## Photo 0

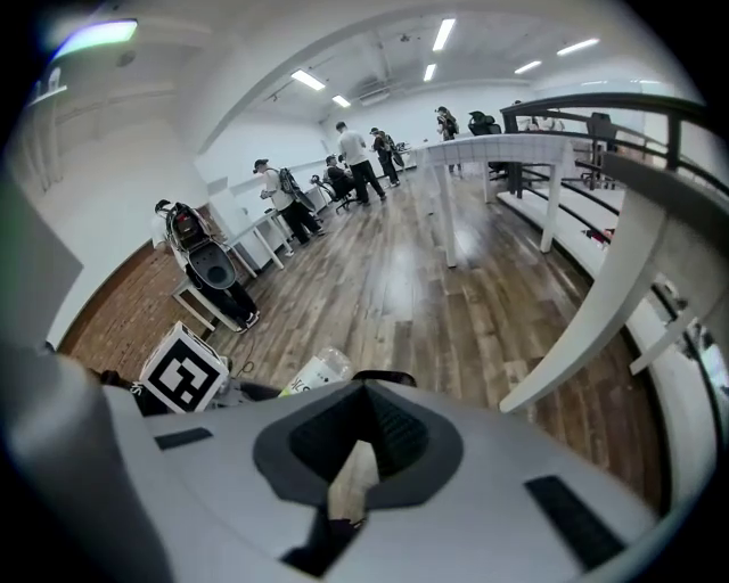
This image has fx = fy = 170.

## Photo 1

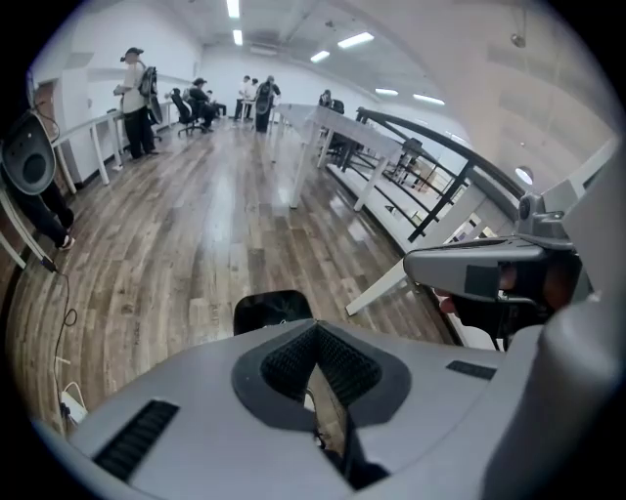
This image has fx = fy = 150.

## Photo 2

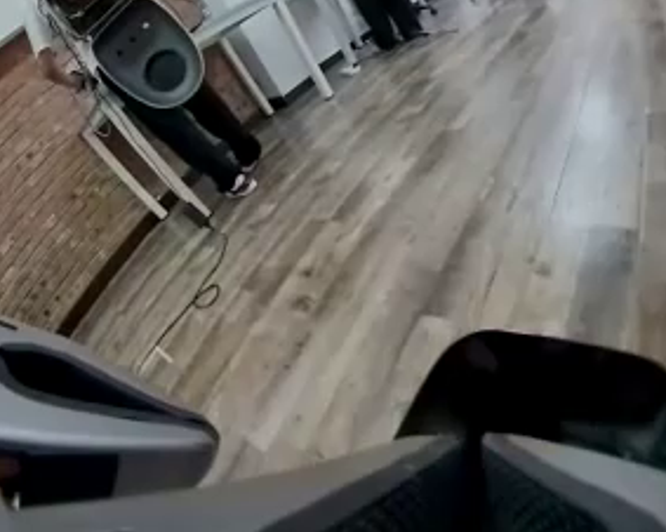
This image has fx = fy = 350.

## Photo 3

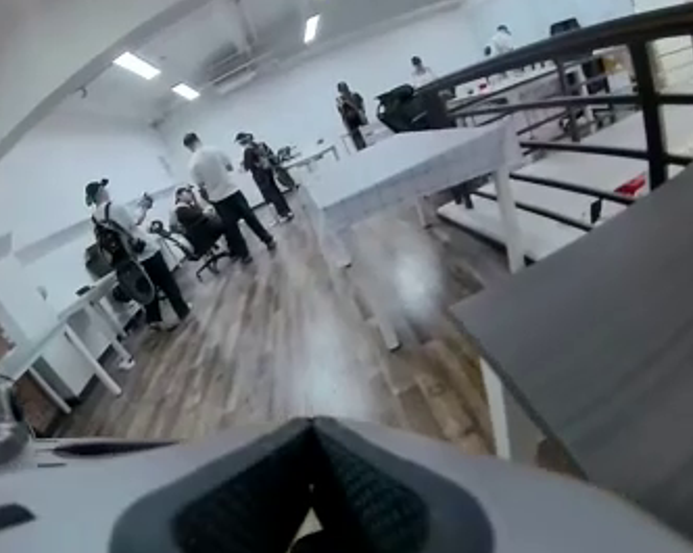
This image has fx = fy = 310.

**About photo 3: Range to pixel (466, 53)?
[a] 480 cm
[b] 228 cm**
a

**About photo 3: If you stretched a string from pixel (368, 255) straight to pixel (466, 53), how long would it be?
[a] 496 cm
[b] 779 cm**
a

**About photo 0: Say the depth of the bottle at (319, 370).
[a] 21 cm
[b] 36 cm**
a

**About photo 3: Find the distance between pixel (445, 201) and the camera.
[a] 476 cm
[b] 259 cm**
b

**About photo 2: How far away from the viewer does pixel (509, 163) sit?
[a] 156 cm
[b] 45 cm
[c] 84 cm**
c

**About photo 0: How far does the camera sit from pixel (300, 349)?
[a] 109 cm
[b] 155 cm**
a

